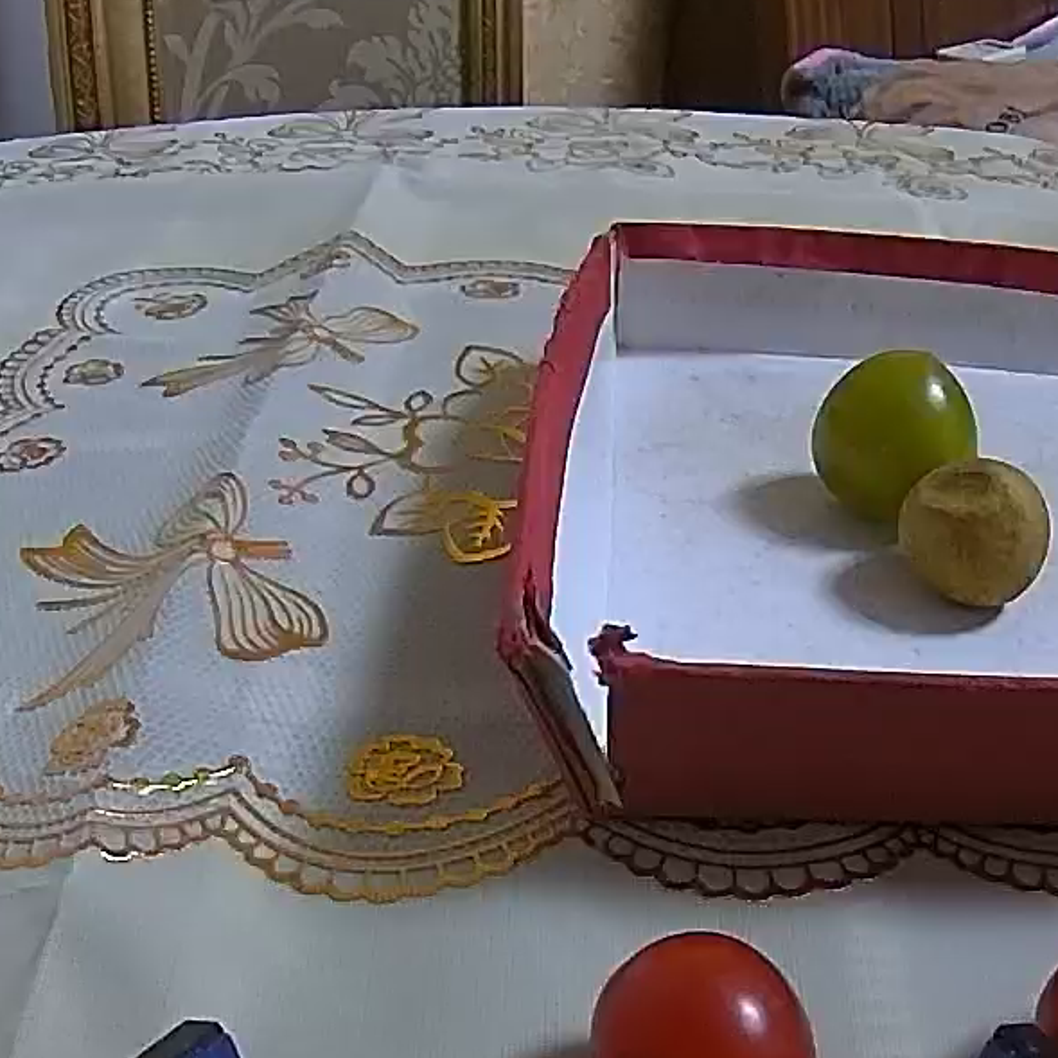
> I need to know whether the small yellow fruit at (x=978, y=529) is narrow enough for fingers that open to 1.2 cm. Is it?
no
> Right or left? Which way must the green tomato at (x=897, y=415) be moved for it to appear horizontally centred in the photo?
left
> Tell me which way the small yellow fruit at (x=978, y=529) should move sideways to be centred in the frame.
left
